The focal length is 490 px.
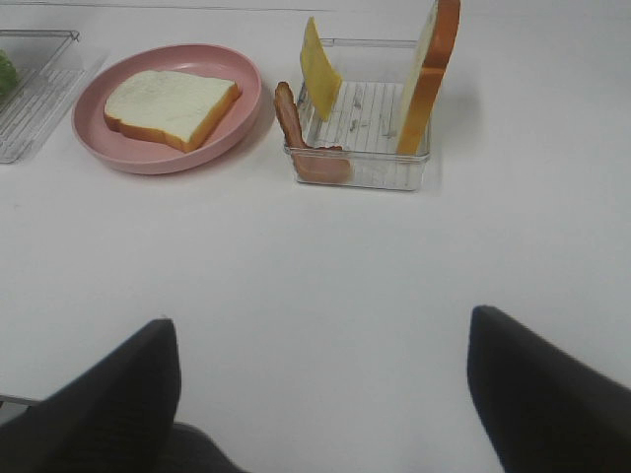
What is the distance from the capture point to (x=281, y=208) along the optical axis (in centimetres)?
46.5

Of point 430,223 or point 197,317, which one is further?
point 430,223

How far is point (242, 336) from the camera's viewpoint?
38.2 cm

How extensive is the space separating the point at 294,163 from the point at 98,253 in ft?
0.636

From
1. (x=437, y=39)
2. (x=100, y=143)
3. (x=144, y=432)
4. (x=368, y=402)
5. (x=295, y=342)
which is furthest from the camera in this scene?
(x=100, y=143)

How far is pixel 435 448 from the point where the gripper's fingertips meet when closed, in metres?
0.244

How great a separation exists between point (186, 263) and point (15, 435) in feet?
1.198

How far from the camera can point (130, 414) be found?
0.301 feet

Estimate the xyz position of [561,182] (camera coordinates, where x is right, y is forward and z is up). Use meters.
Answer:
(0.228, 0.461, 0.033)

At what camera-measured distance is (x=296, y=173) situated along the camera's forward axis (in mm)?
474

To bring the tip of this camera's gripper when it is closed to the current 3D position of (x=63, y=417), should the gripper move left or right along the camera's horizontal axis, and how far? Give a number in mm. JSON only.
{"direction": "left", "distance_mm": 39}

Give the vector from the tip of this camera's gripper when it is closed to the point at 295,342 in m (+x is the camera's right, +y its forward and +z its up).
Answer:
(-0.016, 0.255, -0.063)

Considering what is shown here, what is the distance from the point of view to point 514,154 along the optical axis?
19.30 inches

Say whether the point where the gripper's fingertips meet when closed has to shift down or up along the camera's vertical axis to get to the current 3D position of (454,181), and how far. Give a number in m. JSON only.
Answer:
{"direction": "up", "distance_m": 0.067}

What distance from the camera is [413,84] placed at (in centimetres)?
44.0

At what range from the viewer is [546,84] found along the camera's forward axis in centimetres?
55.8

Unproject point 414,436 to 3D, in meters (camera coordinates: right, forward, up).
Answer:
(0.065, 0.327, -0.143)

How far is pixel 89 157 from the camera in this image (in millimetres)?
527

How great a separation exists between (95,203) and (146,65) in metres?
0.205

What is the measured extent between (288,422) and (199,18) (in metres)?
0.577

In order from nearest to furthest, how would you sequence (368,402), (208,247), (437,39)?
(368,402) → (437,39) → (208,247)

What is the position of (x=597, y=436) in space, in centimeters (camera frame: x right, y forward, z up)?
(4.0, 7.0, -3.1)

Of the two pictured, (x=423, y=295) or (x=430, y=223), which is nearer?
(x=423, y=295)

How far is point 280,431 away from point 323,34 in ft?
1.655

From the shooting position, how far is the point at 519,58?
0.593 metres

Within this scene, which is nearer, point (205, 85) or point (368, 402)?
point (368, 402)

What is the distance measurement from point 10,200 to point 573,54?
2.101ft
